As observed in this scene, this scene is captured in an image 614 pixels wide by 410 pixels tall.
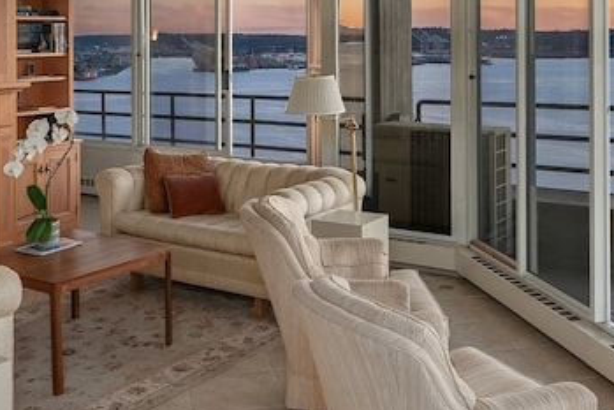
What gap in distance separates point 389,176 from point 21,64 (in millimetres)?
3410

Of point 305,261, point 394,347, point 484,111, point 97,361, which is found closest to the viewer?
point 394,347

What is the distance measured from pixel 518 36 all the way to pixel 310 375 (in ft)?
8.68

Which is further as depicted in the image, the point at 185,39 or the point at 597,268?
the point at 185,39

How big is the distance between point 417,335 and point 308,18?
4.87 metres

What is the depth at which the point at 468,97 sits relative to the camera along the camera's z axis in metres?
5.77

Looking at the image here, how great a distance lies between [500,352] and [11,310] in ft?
8.34

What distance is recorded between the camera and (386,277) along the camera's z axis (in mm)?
4031

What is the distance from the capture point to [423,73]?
6.04 metres

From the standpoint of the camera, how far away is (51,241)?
446 centimetres

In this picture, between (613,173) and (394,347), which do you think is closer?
(394,347)

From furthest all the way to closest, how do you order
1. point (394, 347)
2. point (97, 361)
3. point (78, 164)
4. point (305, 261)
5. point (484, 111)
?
point (78, 164)
point (484, 111)
point (97, 361)
point (305, 261)
point (394, 347)

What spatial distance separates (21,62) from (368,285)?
482 centimetres

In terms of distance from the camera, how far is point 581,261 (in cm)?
457

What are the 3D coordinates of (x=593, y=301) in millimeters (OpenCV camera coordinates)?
(1474, 493, 4340)

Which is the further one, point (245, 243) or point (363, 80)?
point (363, 80)

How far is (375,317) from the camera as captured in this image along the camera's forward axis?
2.29m

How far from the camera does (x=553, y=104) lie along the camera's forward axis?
4.77 meters

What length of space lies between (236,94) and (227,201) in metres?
2.58

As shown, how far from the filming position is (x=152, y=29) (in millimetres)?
8385

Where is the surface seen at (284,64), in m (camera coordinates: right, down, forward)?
(-0.23, -1.41, 8.12)

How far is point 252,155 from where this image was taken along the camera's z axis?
845 cm

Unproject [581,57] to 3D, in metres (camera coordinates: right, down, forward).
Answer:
(1.48, -0.80, 4.46)
